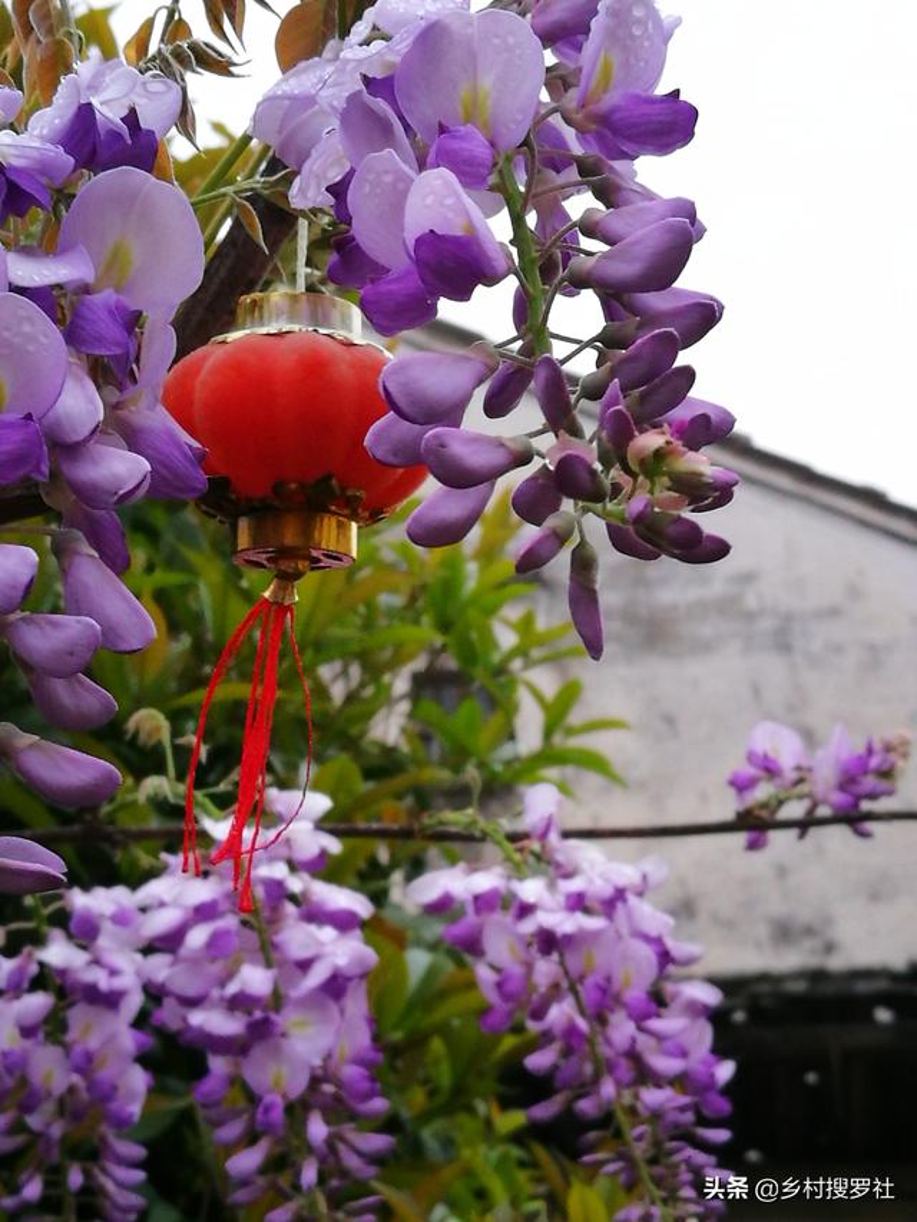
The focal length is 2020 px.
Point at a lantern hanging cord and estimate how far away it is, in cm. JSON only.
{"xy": [301, 251], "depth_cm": 39.4}
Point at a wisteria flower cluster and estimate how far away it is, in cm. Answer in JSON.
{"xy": [598, 1007], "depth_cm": 70.2}
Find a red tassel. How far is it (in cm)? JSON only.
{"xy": [251, 742], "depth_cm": 37.4}
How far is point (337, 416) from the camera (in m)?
0.378
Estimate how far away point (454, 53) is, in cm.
30.0
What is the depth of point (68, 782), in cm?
29.9
